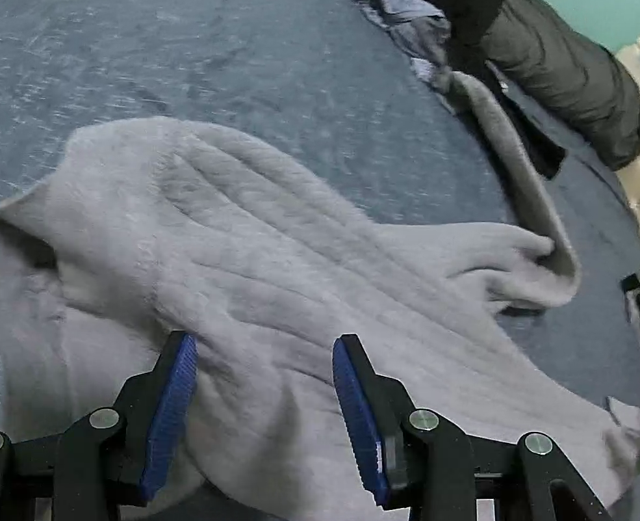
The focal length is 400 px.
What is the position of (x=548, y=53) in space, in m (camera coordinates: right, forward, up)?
(0.619, 0.810, 0.511)

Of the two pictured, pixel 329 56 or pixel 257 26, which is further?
pixel 329 56

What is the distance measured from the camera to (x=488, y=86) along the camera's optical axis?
26.52 inches

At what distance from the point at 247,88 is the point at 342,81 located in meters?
0.131

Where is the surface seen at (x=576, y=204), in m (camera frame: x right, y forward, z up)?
(0.550, 0.712, 0.104)

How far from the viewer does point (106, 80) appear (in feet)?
0.769

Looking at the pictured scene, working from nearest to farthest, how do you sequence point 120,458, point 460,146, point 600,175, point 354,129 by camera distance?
point 120,458
point 354,129
point 460,146
point 600,175

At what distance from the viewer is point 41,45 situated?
21.4 cm

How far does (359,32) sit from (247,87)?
280 mm

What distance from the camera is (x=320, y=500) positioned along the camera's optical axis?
0.155 m

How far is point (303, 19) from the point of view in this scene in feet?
1.397

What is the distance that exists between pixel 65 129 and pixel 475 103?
521 millimetres

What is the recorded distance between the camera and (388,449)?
72mm

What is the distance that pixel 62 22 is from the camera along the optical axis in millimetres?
234

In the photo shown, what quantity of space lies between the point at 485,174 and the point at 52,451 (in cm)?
53.8

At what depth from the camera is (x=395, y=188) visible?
356 mm

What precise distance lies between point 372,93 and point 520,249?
23.4 cm

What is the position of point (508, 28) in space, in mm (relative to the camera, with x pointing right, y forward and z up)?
(476, 762, 536)

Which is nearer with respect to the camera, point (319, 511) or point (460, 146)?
point (319, 511)

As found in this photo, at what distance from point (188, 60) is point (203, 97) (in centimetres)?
4.7

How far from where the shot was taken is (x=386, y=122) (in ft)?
1.330

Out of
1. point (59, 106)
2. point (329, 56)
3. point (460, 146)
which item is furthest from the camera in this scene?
point (460, 146)

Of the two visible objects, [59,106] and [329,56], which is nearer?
[59,106]
